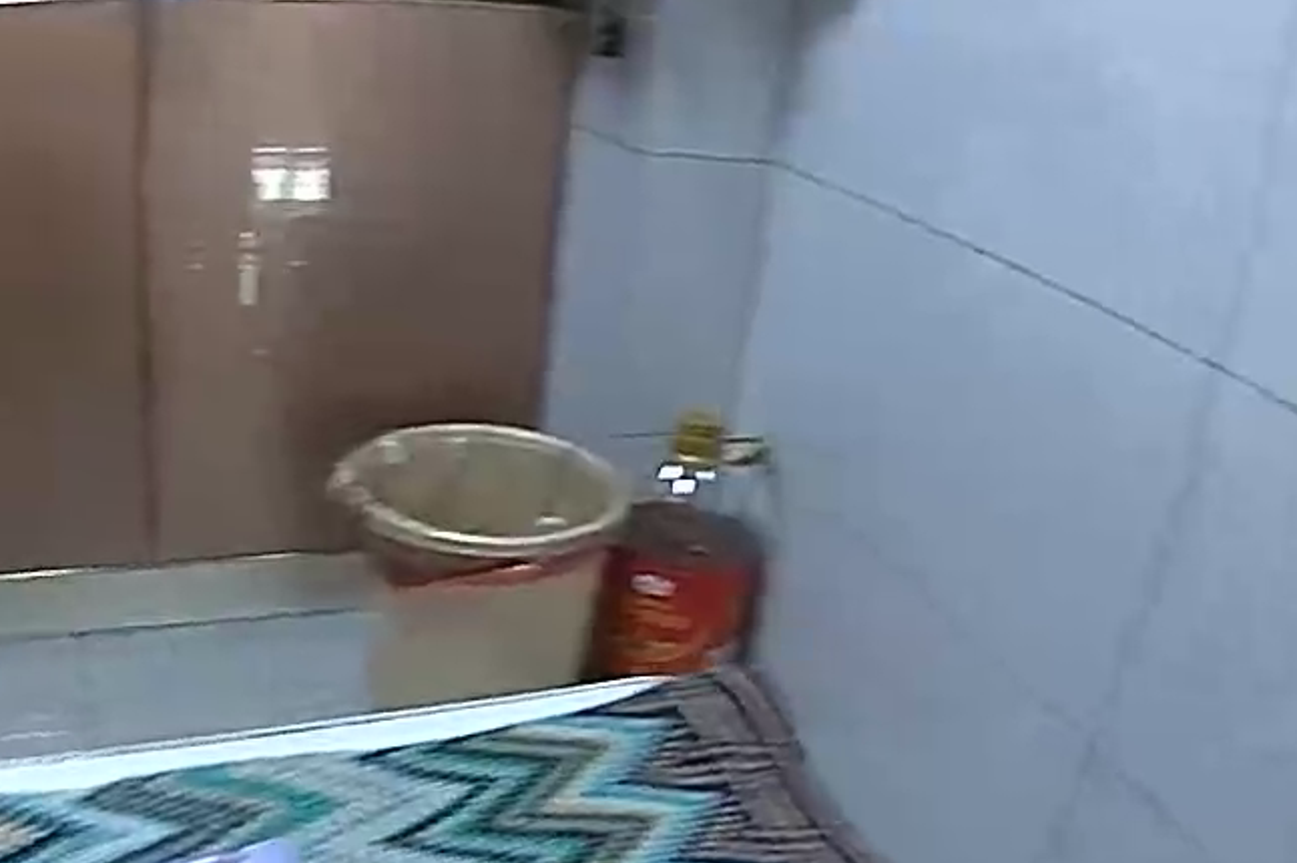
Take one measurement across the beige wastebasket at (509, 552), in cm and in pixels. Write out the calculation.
Actual span ≈ 22.2 cm
Endpoints: (373, 573), (611, 538)
Apparent span = √((611 − 373)² + (573 − 538)²) = 241 px
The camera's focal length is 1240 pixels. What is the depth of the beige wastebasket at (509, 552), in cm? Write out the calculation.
Distance = focal length × actual span ÷ apparent span = 1240 × 22.2 ÷ 241 = 114.2 cm
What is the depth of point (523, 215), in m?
1.312
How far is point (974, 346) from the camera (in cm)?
92.9
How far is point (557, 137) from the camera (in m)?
1.277
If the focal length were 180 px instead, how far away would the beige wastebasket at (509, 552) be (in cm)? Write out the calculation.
Distance = focal length × actual span ÷ apparent span = 180 × 22.2 ÷ 241 = 16.6 cm
